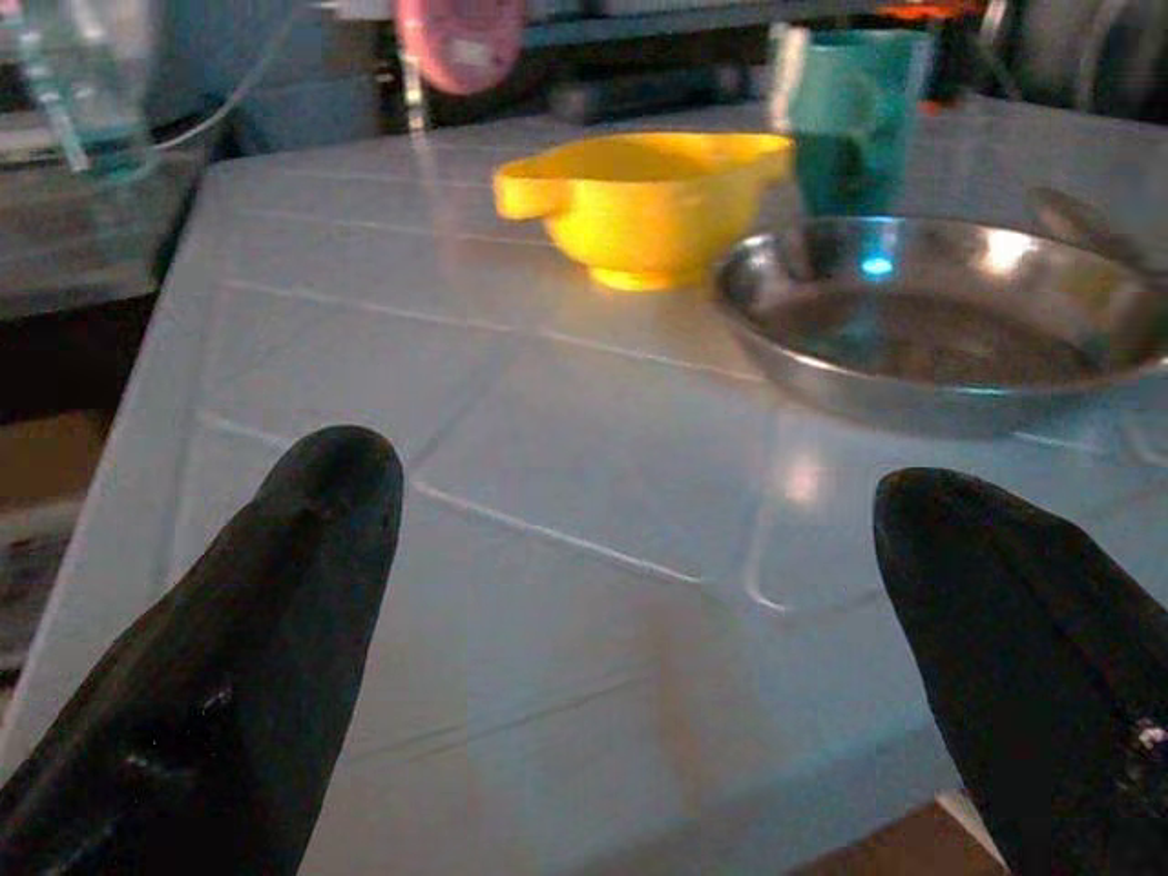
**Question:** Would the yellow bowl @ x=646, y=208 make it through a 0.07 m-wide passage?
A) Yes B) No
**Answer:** B

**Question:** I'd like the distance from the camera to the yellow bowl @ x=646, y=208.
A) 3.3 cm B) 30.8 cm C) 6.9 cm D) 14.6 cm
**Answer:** B

